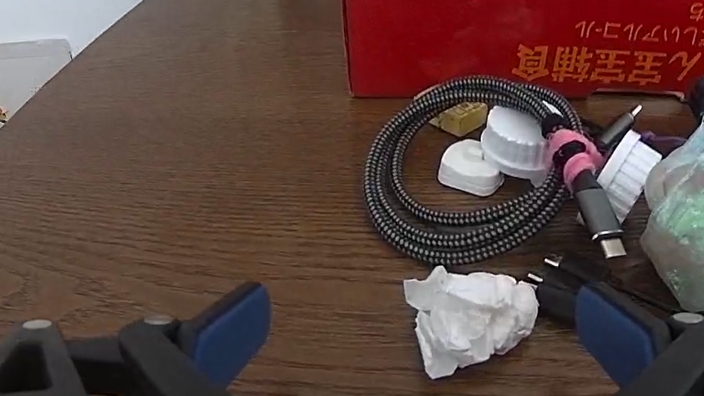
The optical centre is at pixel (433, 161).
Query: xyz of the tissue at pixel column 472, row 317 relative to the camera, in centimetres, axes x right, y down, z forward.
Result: 1.4, 4.9, 16.0
